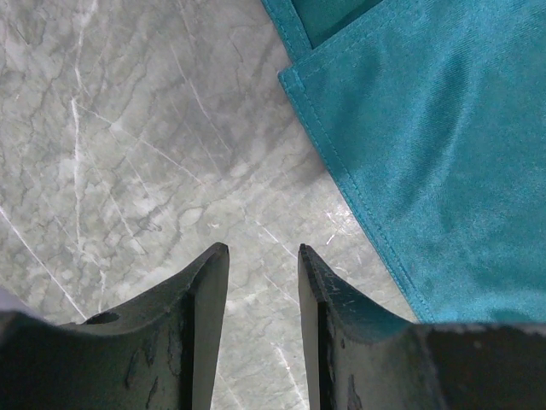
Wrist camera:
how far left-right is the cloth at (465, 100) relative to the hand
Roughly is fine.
8 centimetres to the right
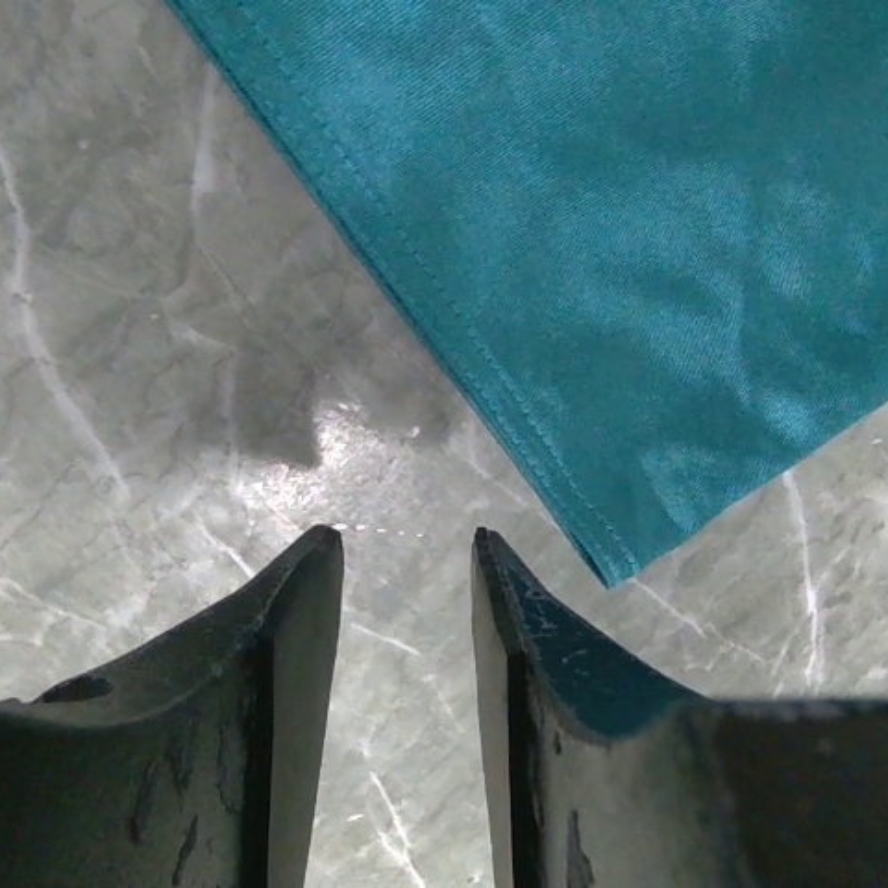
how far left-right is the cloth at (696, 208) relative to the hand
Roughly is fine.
6 centimetres to the right
